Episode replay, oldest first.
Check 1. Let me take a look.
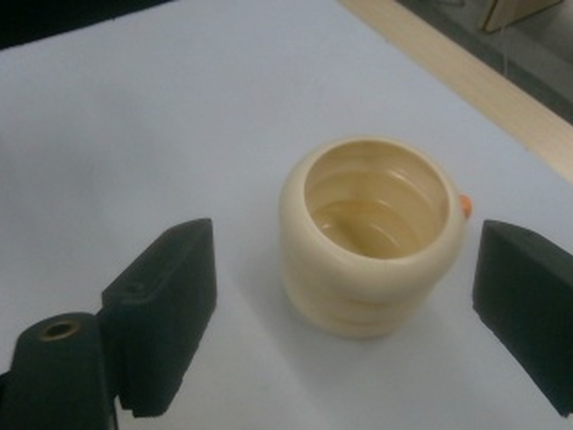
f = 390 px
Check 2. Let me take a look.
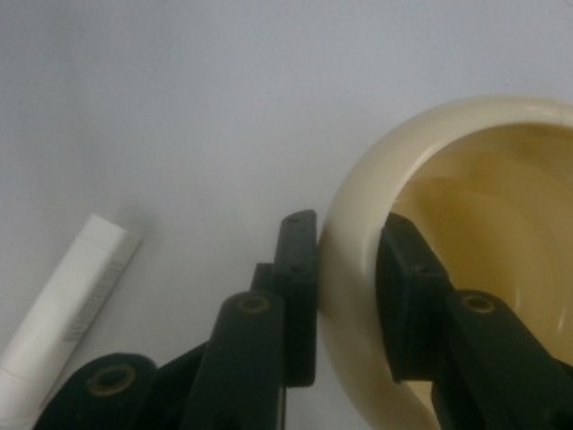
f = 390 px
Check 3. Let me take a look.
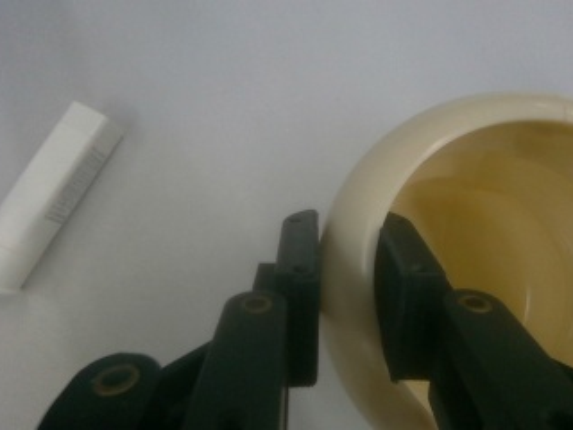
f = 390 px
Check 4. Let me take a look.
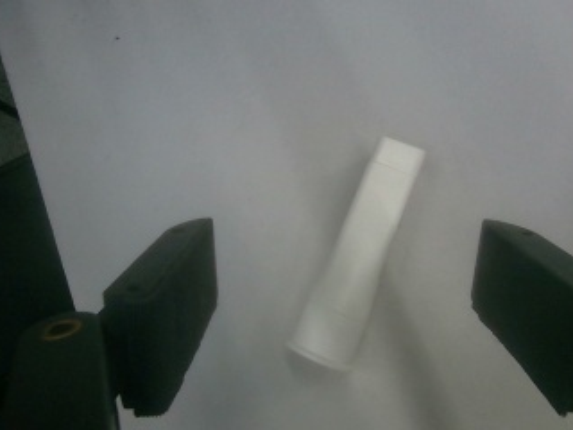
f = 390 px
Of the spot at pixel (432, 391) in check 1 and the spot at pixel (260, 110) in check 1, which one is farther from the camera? the spot at pixel (260, 110) in check 1
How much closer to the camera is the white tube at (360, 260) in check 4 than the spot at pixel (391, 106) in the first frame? 0.253 meters
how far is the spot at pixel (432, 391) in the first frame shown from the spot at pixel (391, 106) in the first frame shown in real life 0.272 meters
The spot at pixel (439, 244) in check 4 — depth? 0.163 meters
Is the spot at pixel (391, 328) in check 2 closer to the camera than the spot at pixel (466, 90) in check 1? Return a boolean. true
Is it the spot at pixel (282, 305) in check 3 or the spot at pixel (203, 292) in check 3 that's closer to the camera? the spot at pixel (282, 305) in check 3
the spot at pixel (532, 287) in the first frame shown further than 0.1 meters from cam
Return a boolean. false
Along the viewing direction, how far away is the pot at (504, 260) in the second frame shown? 0.160 meters
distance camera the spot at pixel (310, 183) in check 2 0.201 meters
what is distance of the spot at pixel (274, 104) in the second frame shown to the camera 0.210 meters
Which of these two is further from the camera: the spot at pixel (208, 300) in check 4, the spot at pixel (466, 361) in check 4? the spot at pixel (466, 361) in check 4
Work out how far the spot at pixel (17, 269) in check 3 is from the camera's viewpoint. 0.174 meters
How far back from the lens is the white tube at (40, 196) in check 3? 0.175 meters
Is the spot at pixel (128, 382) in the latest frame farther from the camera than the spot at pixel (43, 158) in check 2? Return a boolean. false
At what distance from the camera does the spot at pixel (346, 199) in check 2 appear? 0.092 meters
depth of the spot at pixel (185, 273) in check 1 0.080 meters
